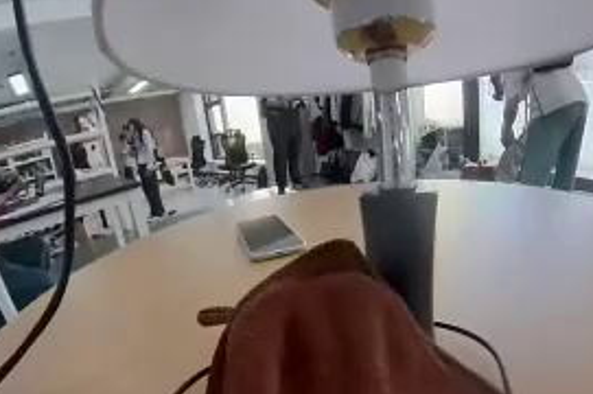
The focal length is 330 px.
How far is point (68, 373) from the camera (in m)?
0.26
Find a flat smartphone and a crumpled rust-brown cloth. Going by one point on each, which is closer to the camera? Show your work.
Flat smartphone: at (272, 235), depth: about 49.4 cm
Crumpled rust-brown cloth: at (331, 342), depth: about 11.3 cm
Comparison: 11.3 < 49.4
Closer to the camera: crumpled rust-brown cloth
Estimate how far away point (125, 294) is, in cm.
39.5
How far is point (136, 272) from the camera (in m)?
0.45
